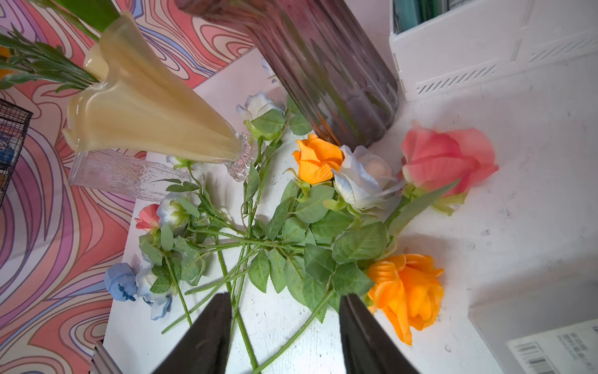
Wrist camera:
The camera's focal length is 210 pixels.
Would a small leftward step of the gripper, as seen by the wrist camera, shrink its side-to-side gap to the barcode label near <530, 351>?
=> No.
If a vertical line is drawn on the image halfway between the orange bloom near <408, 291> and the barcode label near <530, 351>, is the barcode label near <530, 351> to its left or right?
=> Right.
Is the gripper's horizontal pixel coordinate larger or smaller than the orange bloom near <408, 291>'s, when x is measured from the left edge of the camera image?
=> Smaller.
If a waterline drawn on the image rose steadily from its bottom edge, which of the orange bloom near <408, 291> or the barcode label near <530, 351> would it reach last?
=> The orange bloom.
